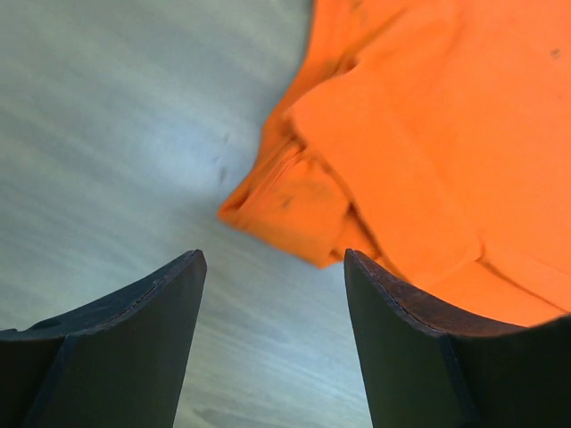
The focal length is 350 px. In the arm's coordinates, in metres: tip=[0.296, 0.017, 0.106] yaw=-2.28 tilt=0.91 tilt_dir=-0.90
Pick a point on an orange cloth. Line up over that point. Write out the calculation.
Orange cloth: pixel (415, 151)
Where the gripper would land: (247, 241)
Gap right in the image ≈ 0.123 m
Gap up in the image ≈ 0.065 m
Image right, in the arm's axes = (cos(yaw), sin(yaw)) = (cos(-2.28), sin(-2.28)) = (-0.651, -0.759)
Image up, in the arm's axes = (-sin(yaw), cos(yaw)) = (0.759, -0.651)
Move = gap right × image right + gap up × image up = 0.123 × (-0.651, -0.759) + 0.065 × (0.759, -0.651) = (-0.031, -0.136) m
Target = tip + move = (0.296, 0.017) + (-0.031, -0.136) = (0.265, -0.119) m
Distance to move = √((-0.031)² + (-0.136)²) = 0.139 m
Already lined up (within 0.02 m)? 0.139 ≥ 0.02, so no
